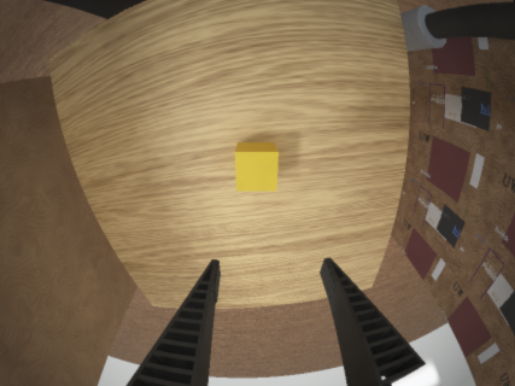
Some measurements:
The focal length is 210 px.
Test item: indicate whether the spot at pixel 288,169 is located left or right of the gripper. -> Right
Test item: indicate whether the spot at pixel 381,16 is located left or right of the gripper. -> Right
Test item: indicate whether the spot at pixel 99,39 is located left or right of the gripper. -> Left
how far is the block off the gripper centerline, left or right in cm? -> 0.5 cm to the left
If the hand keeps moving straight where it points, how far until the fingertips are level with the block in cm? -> About 17.4 cm
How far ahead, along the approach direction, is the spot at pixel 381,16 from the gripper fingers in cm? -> About 22.9 cm
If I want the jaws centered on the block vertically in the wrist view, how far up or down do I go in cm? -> 0.9 cm up
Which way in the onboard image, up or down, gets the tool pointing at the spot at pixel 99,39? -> Up
